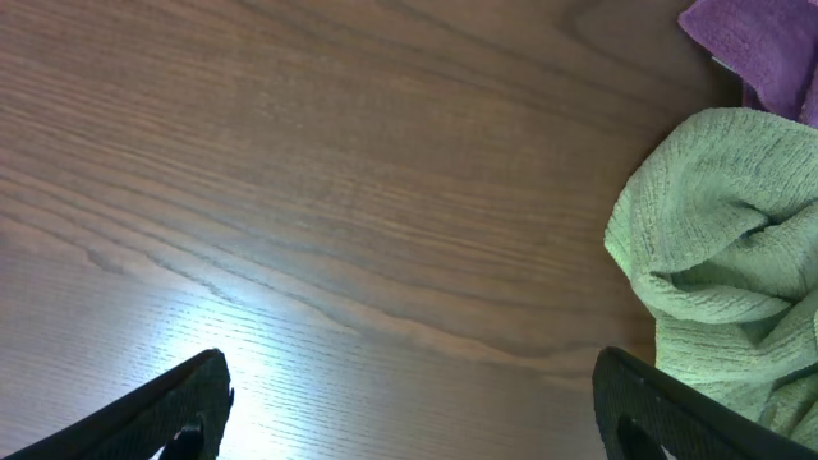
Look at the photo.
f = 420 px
### The cloth at (757, 33) sideways from the fingers: how far?
Roughly 0.235m to the right for the cloth at (757, 33).

### How much approach distance remains between the fingertips and the green towel at (711, 235)?
0.173m from the fingertips.

### Horizontally speaking, is the green towel at (711, 235) right of the tool tip? (yes/no)
Yes

